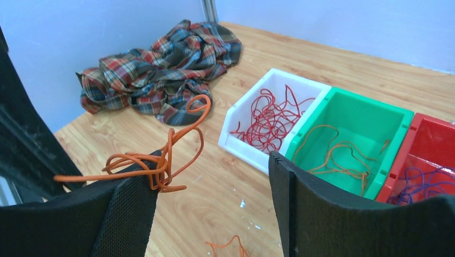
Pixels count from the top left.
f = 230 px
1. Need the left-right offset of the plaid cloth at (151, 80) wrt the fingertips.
left: 6.5 in
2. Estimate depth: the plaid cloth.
20.6 in
